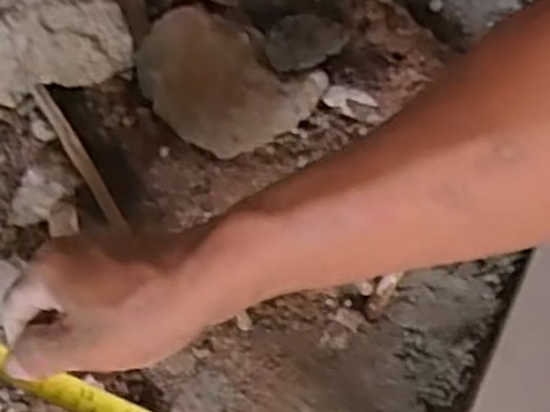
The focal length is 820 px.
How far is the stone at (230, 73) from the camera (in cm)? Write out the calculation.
Edges: (141, 43), (294, 130)
Physical size ~ 10.8 cm
Apparent size = sqrt((294 - 141)**2 + (130 - 43)**2) = 176 px
Depth = focal length * physical size / apparent size = 820 * 10.8 / 176 = 50.3 cm
